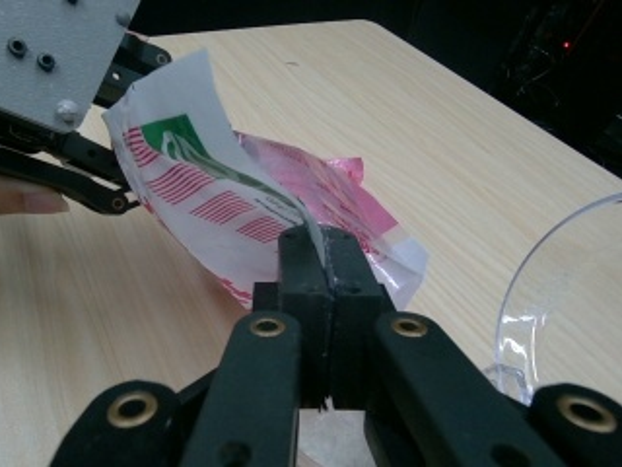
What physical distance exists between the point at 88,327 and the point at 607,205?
0.250 meters

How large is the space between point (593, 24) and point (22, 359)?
7.195 ft

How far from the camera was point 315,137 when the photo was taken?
0.419 m

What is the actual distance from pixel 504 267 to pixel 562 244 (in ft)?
0.692

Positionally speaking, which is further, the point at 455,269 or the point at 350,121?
the point at 350,121

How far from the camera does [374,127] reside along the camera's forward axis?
17.80 inches

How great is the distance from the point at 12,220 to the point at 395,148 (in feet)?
1.108

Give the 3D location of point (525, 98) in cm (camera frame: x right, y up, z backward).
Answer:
(90.1, 57.1, -184.9)

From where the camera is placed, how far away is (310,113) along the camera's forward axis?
17.62 inches

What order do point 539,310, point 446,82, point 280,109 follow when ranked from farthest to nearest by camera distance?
1. point 446,82
2. point 280,109
3. point 539,310

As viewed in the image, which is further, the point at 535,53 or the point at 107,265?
the point at 535,53

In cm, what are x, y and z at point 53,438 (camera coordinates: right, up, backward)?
(-12.6, -10.0, -19.6)

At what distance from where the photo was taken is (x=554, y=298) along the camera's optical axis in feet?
0.494

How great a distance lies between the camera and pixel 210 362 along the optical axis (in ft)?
0.787

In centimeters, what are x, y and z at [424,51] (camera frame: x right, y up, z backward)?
(41.3, 66.7, -158.1)

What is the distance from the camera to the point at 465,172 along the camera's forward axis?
426 millimetres

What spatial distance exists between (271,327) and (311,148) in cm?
34.4

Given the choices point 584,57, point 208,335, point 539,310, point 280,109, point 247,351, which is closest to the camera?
point 247,351

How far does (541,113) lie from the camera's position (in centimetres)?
186.6

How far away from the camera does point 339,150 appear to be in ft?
1.344

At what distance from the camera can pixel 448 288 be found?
315 mm

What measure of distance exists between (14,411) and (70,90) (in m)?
0.178

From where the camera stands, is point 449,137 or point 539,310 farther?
point 449,137
